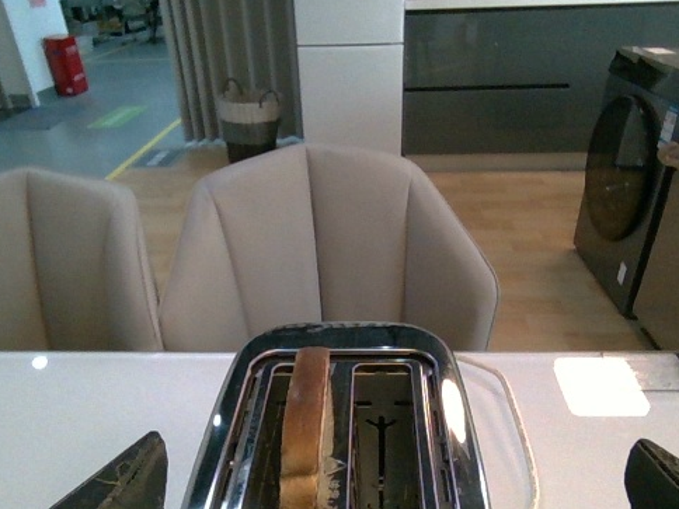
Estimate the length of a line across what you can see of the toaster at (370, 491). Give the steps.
True span ≈ 15.3 cm
Endpoints: (187, 491), (487, 491)
Apparent span = 487 − 187 = 300 px
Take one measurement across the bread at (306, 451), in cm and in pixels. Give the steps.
True span ≈ 2.0 cm
Endpoints: (280, 450), (321, 453)
Apparent span = √((321 − 280)² + (453 − 450)²) = 41 px
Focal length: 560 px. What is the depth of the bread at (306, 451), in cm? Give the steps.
Distance = focal length × true span / apparent span = 560 × 2.0 / 41 = 27.3 cm
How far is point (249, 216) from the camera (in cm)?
83.0
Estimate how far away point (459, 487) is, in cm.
28.1
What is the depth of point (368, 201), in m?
0.867
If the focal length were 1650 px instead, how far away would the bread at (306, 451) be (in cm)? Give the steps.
Distance = focal length × true span / apparent span = 1650 × 2.0 / 41 = 80.5 cm
